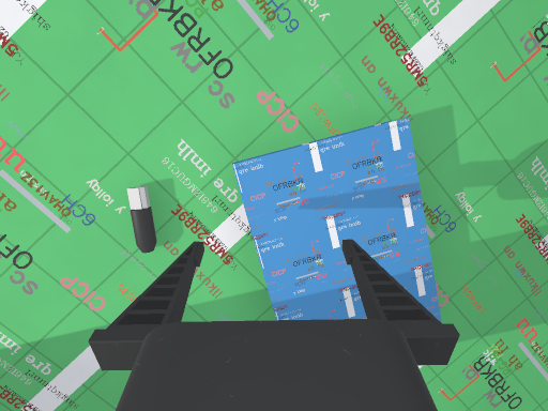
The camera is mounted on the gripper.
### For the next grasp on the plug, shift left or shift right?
left

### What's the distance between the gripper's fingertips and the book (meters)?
0.063m

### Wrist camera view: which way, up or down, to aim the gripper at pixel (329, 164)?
up

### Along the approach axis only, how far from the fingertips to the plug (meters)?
0.043m

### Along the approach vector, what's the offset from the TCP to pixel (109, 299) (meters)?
0.031m

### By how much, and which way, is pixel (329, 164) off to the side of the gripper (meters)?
right 0.039m

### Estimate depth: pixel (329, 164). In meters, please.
0.211m

